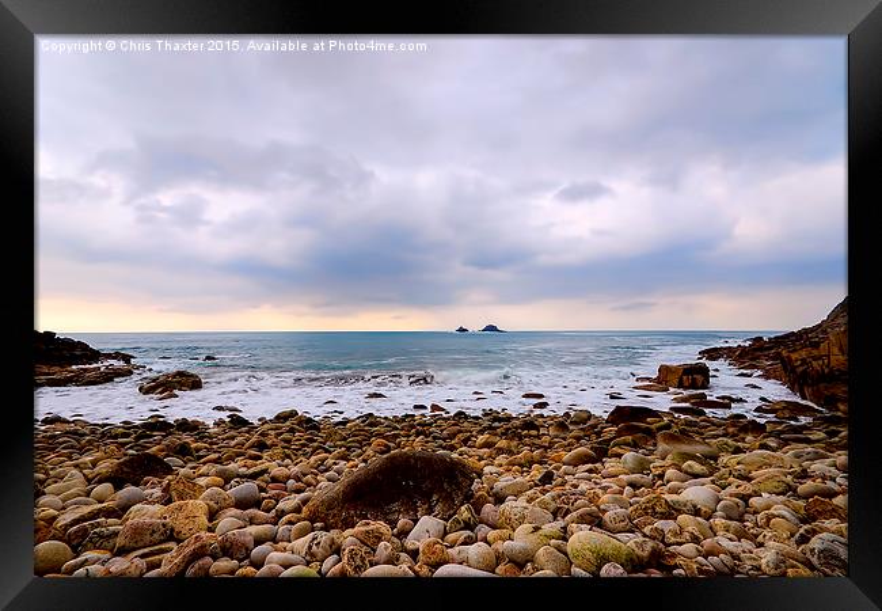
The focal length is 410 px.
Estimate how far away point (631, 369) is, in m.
2.818
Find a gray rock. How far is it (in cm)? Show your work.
Pixel: (462, 572)
Edge pixels: (436, 570), (498, 576)
Span in the image = √((498 - 436)² + (576 - 570)²) = 62 px
Physical span ≈ 33.3 cm
Depth = focal length · physical span / span in the image = 410 · 33.3 / 62 = 220.2 cm
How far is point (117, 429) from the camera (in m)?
2.673
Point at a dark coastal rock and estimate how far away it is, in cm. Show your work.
Pixel: (395, 490)
Edge pixels: (303, 511), (478, 473)
Span in the image = √((478 - 303)² + (511 - 473)²) = 179 px
Physical span ≈ 103.8 cm
Depth = focal length · physical span / span in the image = 410 · 103.8 / 179 = 237.8 cm
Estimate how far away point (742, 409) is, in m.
2.751
